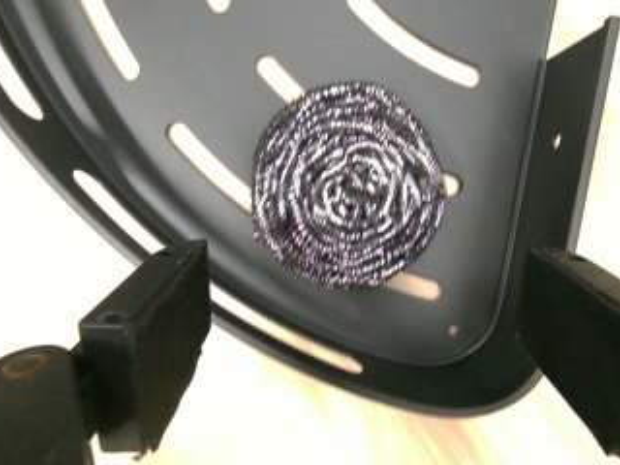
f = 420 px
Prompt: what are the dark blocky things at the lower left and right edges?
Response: the gripper's fingers

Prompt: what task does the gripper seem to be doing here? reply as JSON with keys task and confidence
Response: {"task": "picking up or placing a round scourer in a slotted tray", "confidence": "medium"}

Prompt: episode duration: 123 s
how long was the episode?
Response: 123 s

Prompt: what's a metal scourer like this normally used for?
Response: It's normally used for scrubbing stuck-on food and grime off pots and pans.

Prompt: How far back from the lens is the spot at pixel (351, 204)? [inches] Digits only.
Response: 4.7

